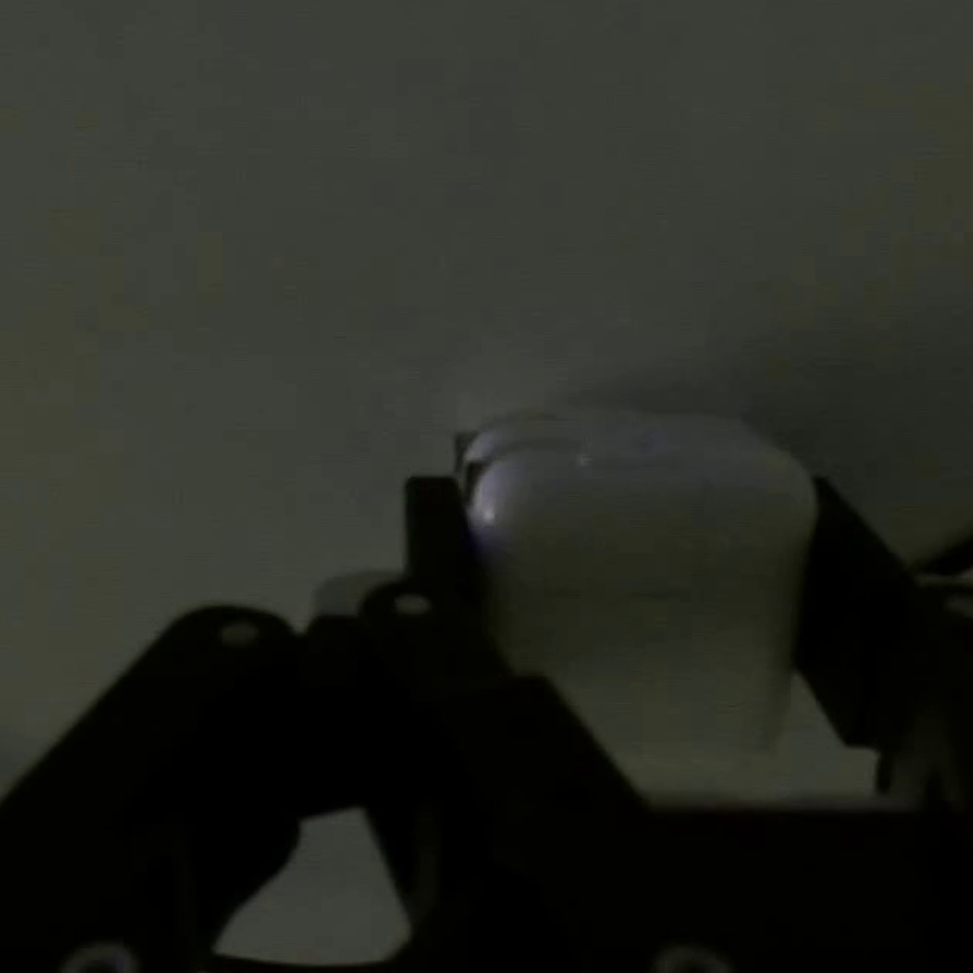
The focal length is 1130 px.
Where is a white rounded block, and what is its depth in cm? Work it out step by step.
Pixel: (644, 589)
Edge pixels: (486, 594), (799, 612)
Apparent size = √((799 − 486)² + (612 − 594)²) = 314 px
True size ≈ 4.1 cm
Distance from the camera = focal length × true size ÷ apparent size = 1130 × 4.1 ÷ 314 = 14.8 cm
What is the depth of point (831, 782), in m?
0.211
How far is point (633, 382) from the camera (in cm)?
17.9
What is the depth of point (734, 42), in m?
0.158
